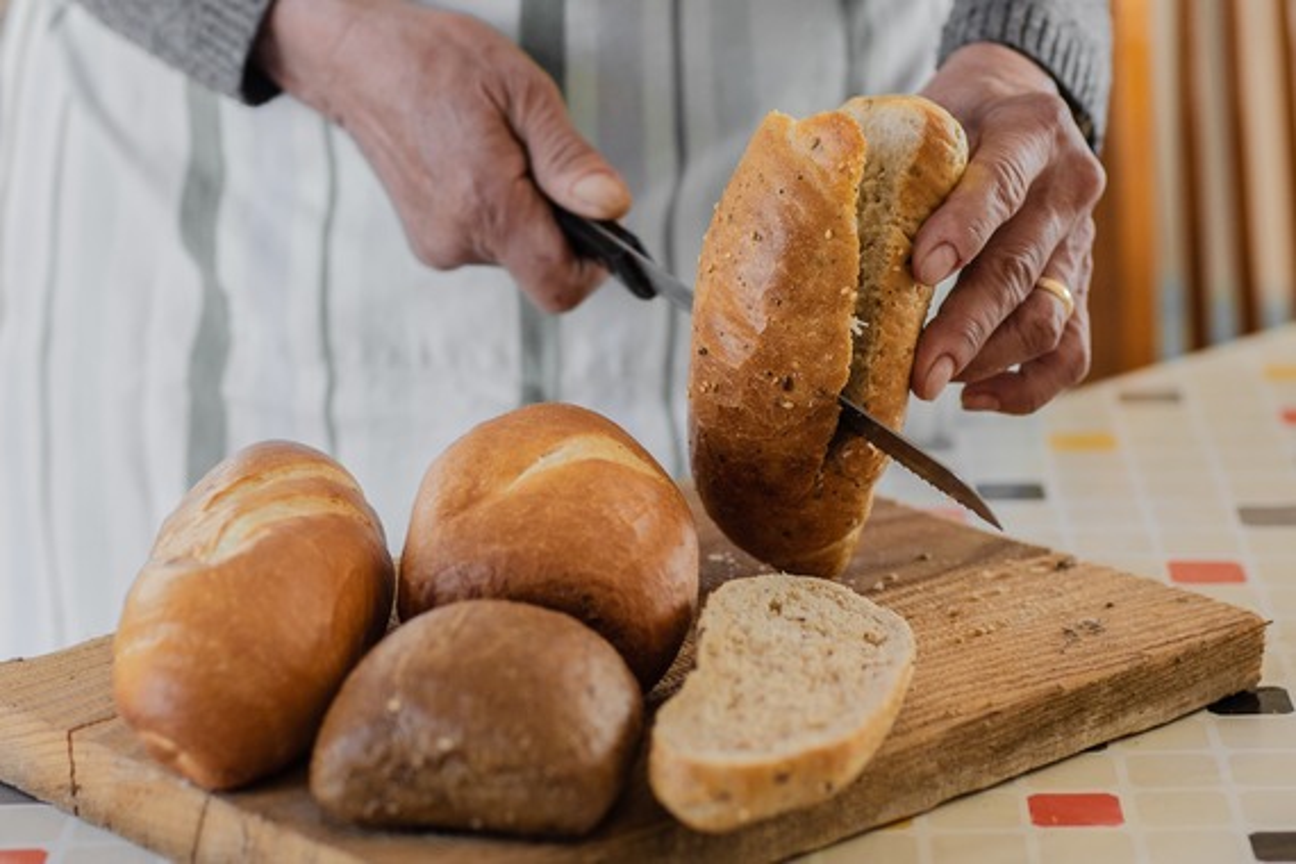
(1) How far is the bread knife at (680, 296) from me, looking through this camera (m)? Roughly is fine.
Solution: Approx. 1.26 m
(2) i need the depth for the golden brown loaf at (812, 319)
Use m. Roughly is fine.
Solution: Approx. 1.14 m
(3) How far is the bread knife at (680, 296) to the sliced loaf of bread at (778, 701) (m)? Roughly is fine.
Solution: Approx. 0.27 m
(4) Give me the direct distance from the spot at pixel (271, 630) to the golden brown loaf at (812, 319). Use m. Roughly is fine.
Solution: Approx. 0.24 m
(5) I need to know if the spot at pixel (1015, 680) is closer than 0.6 m to the camera.
Solution: No
